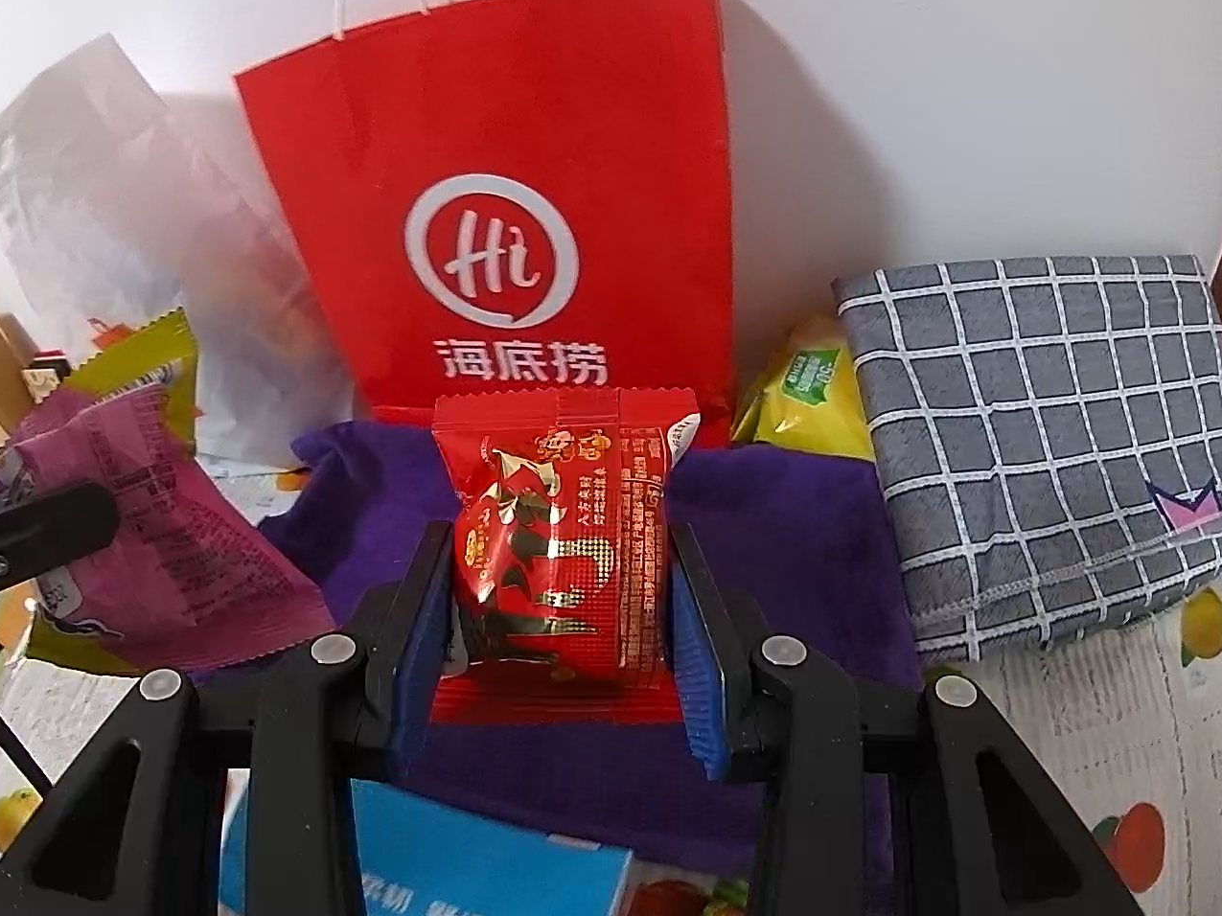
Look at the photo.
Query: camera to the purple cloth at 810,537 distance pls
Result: Maybe 11.0 inches.
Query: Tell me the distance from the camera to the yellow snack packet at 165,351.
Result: 6.0 inches or so.
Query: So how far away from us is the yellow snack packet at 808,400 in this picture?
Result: Close to 12.3 inches.
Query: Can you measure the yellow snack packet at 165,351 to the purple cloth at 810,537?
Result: My estimate is 11.7 inches.
